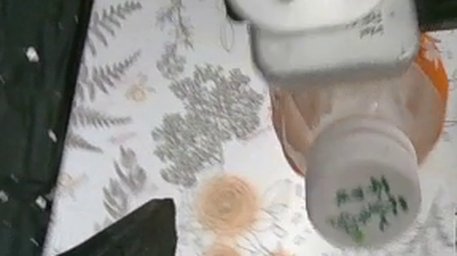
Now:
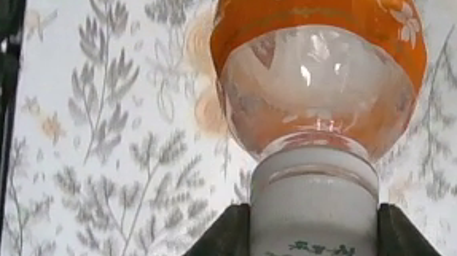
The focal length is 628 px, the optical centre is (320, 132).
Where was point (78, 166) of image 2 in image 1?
out of view
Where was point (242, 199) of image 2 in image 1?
out of view
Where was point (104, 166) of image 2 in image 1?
out of view
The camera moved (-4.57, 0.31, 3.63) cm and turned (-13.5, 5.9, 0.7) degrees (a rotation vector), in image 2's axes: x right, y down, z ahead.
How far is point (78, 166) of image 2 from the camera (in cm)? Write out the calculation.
Same point in image 1: out of view, so can't triangulate
Estimated depth ~ 37.9 cm
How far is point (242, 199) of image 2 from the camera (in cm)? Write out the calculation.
Same point in image 1: out of view, so can't triangulate
Estimated depth ~ 40.7 cm
